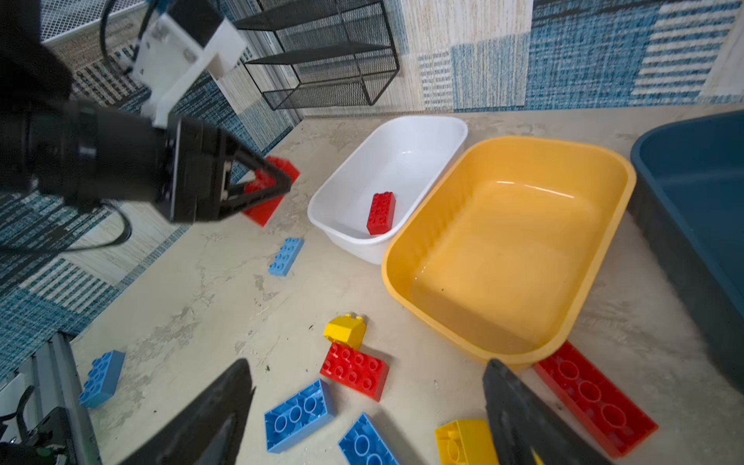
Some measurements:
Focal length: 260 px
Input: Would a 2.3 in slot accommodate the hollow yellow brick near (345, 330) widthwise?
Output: Yes.
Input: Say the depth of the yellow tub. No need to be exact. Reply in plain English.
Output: The yellow tub is at a depth of 12 in.
